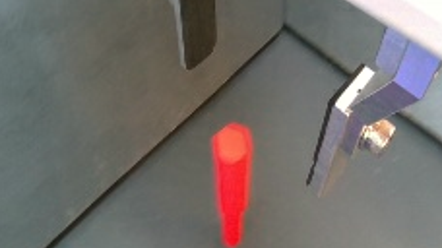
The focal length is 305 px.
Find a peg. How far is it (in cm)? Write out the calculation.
Location: (229, 181)
Opposite edges: (216, 185), (248, 185)
Apparent span = 248 - 216 = 32 px
Physical span ≈ 2.2 cm
Distance = focal length · physical span / apparent span = 305 · 2.2 / 32 = 21.0 cm
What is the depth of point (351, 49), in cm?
34.8
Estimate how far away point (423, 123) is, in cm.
31.5
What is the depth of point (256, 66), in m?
0.363
